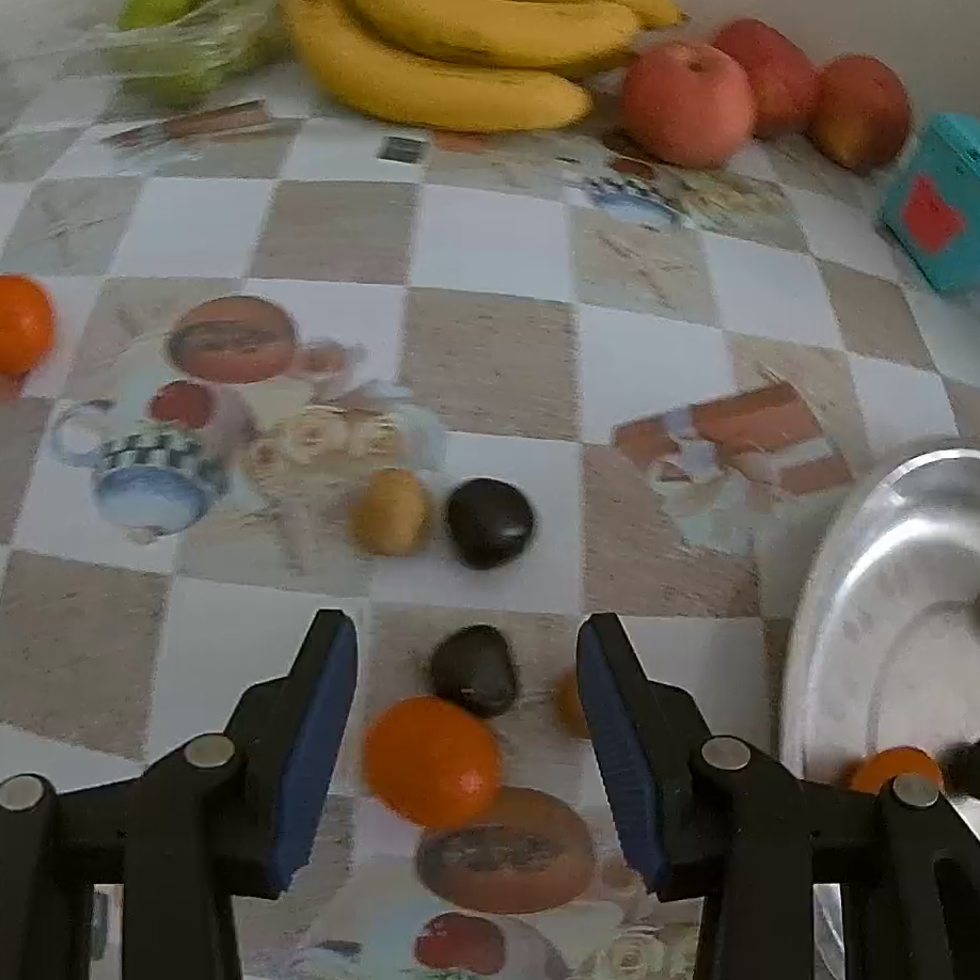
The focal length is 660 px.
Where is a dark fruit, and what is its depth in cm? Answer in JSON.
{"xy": [475, 674], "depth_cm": 17.6}
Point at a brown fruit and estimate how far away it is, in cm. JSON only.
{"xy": [860, 124], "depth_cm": 31.8}
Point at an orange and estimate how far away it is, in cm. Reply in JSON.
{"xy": [433, 760], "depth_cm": 15.2}
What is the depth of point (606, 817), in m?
0.18
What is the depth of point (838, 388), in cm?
25.8
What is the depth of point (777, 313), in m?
0.27
